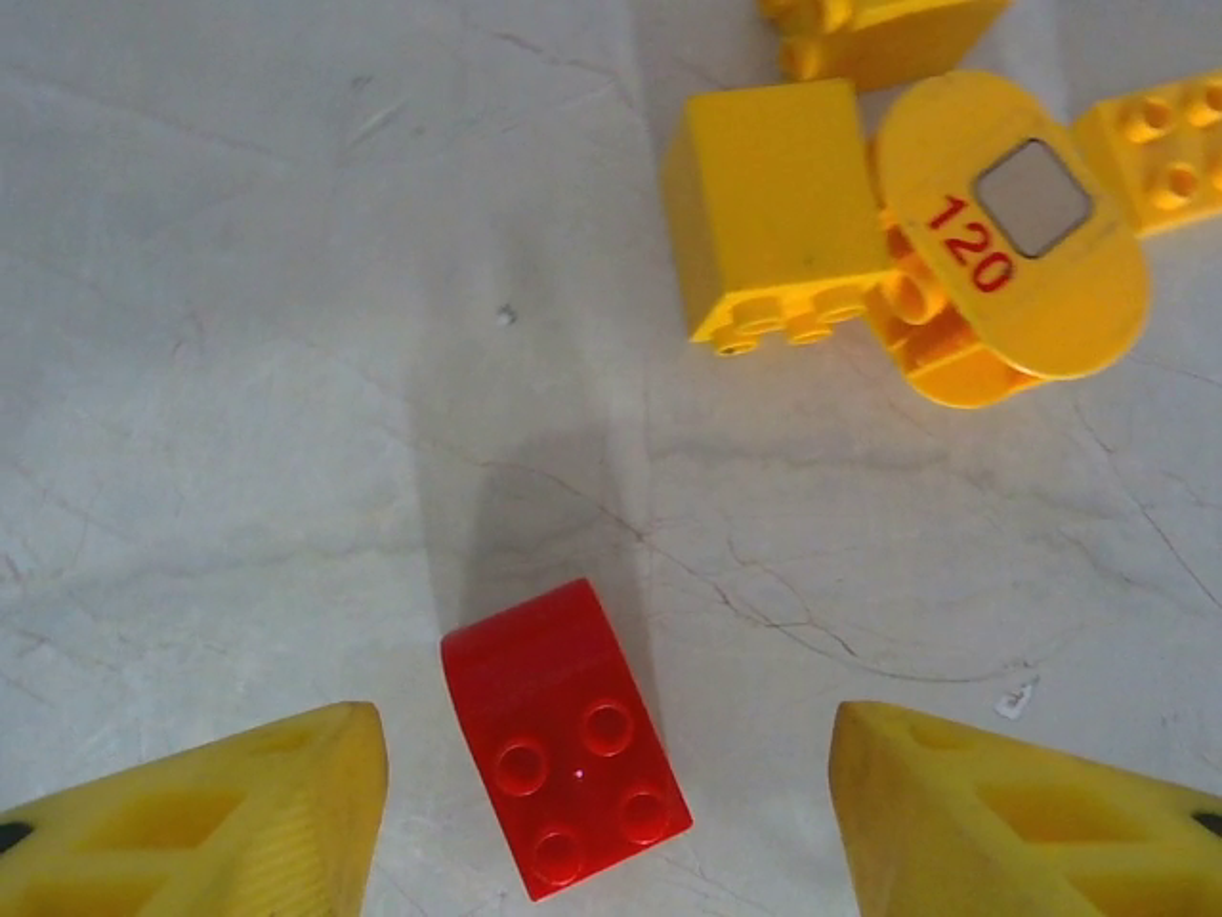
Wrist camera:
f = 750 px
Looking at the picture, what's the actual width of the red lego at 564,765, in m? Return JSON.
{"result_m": 0.031}

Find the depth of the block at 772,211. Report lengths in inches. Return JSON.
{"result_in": 5.2}

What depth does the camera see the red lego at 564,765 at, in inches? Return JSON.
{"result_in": 5.2}

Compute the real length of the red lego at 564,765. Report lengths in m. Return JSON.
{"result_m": 0.049}

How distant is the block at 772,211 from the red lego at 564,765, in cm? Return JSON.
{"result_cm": 10.5}

